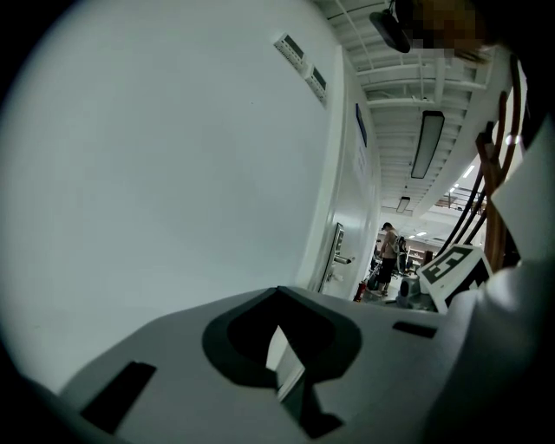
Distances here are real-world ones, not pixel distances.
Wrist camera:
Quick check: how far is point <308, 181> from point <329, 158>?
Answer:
4.4 inches
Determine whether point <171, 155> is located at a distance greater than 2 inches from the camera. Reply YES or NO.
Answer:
YES
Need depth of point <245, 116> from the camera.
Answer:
5.9 inches
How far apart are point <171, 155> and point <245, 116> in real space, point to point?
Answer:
4.4 inches
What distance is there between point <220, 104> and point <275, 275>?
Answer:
11.5 inches
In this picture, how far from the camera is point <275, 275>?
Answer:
9.9 inches
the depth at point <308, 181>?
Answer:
11.0 inches
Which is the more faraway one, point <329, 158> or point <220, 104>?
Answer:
point <329, 158>
